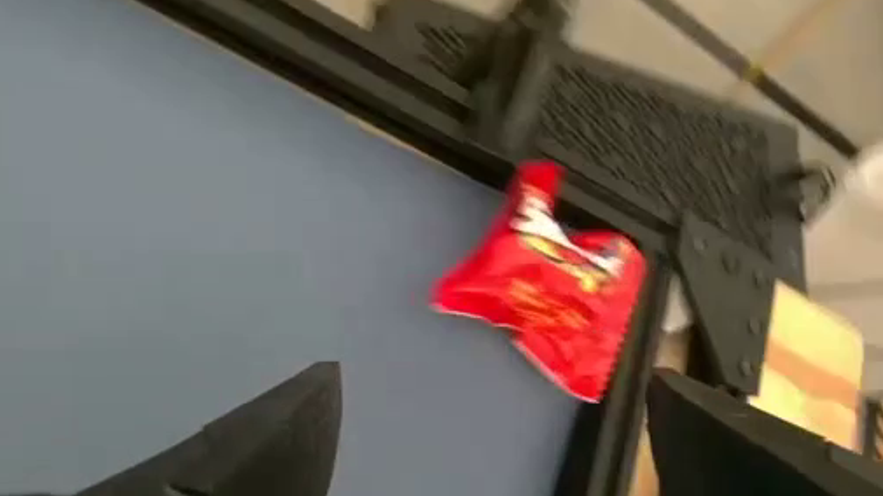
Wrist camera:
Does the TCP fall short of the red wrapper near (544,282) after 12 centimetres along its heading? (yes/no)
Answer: No.
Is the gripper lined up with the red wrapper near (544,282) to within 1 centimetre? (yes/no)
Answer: No.
